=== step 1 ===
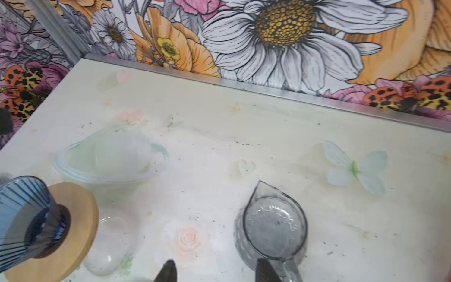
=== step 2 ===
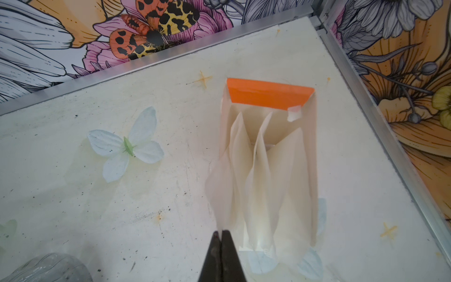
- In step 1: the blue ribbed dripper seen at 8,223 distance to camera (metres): 0.226
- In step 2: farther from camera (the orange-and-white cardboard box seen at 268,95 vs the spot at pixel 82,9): spot at pixel 82,9
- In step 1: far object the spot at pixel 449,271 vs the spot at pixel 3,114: spot at pixel 449,271
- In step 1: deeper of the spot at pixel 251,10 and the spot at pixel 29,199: spot at pixel 251,10
